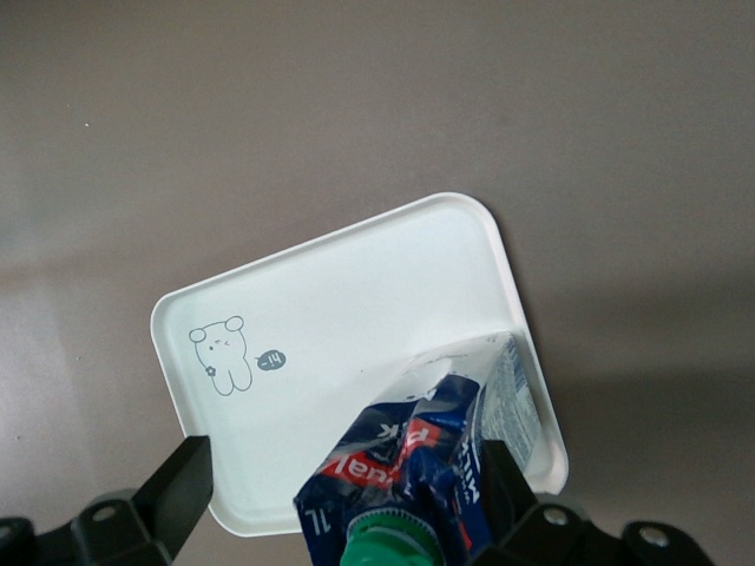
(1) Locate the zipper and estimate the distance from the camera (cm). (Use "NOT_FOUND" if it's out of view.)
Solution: NOT_FOUND
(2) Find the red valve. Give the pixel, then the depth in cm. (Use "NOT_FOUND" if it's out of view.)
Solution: NOT_FOUND
(3) Can the camera see the milk right now? Write 1 for yes and 0 for no.
Solution: 1
